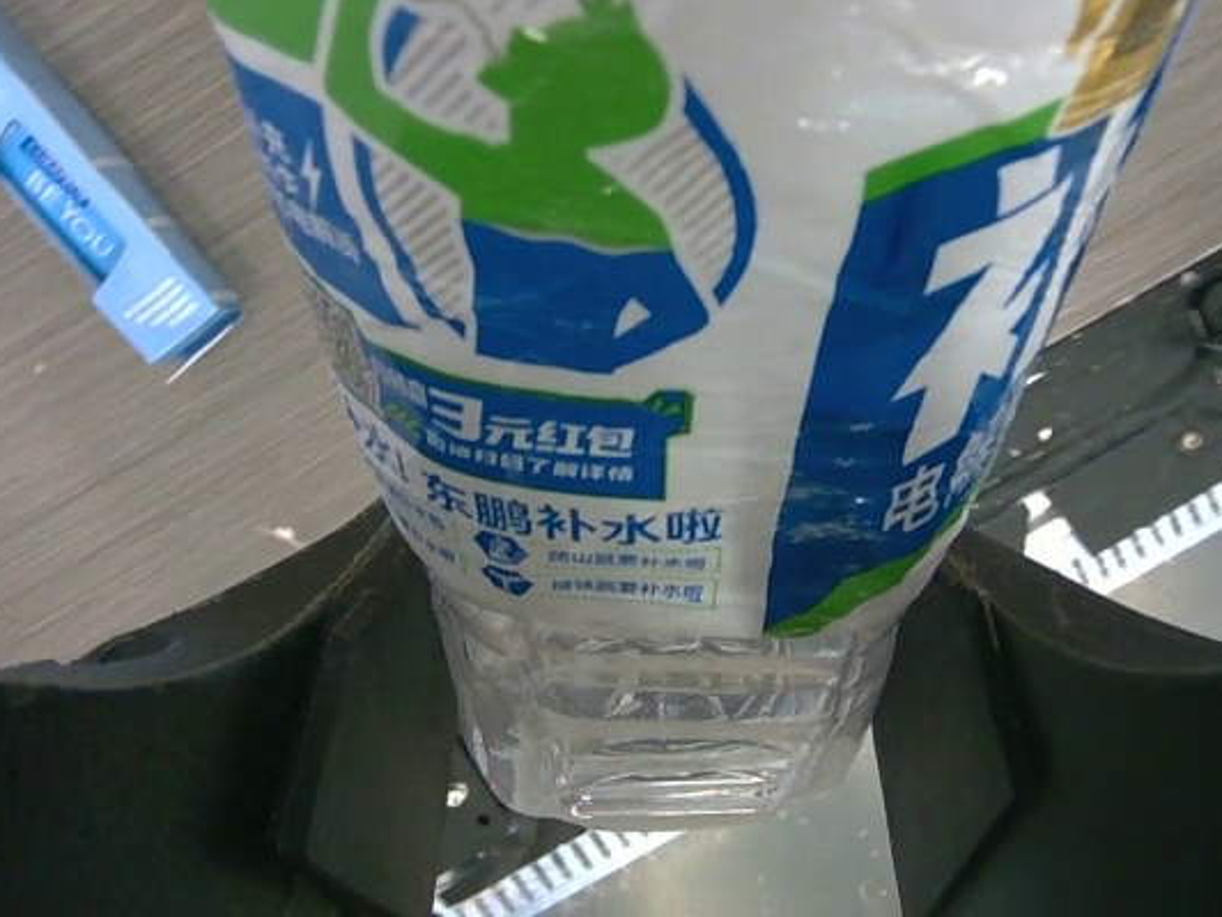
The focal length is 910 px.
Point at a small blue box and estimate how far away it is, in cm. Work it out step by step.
Location: (19, 125)
Endpoints: (27, 213), (111, 141)
Apparent size = √((111 − 27)² + (213 − 141)²) = 111 px
Physical size ≈ 4.4 cm
Depth = focal length × physical size ÷ apparent size = 910 × 4.4 ÷ 111 = 36.1 cm
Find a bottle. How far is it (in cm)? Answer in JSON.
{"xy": [692, 145], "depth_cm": 5.1}
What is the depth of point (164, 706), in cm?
5.8
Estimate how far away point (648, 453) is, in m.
0.067
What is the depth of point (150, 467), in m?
0.400
